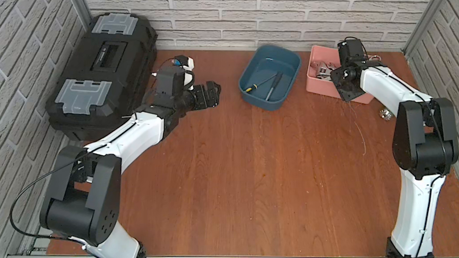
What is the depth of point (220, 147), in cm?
97.4
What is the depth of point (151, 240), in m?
0.81
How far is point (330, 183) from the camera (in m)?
0.91
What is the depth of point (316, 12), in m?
1.15
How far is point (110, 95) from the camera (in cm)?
88.3
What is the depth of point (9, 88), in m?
0.77
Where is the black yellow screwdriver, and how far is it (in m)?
(252, 86), 1.102 m
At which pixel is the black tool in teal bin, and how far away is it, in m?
(274, 76), 1.141 m
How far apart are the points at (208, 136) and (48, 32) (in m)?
0.56
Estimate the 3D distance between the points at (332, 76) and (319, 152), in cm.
23.3
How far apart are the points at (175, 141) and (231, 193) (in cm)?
23.5
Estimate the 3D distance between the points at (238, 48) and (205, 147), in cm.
43.7
